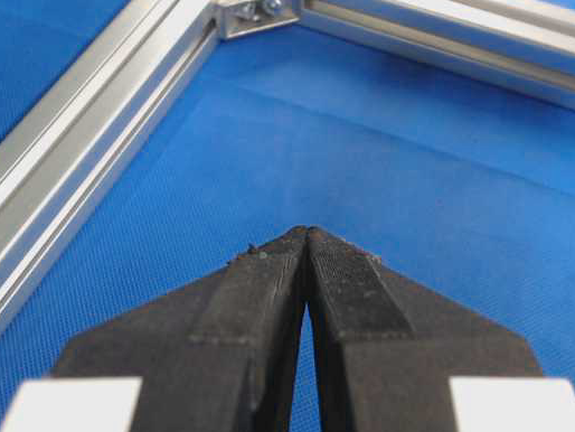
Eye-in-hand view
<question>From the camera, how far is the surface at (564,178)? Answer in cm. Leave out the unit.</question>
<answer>26.6</answer>
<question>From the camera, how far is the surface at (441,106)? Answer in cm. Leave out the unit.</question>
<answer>28.6</answer>
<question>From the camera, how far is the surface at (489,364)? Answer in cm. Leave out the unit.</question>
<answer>7.2</answer>
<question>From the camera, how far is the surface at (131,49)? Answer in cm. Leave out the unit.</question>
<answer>27.0</answer>
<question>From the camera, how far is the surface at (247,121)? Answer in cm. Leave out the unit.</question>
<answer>27.7</answer>
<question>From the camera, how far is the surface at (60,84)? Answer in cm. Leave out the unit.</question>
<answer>25.8</answer>
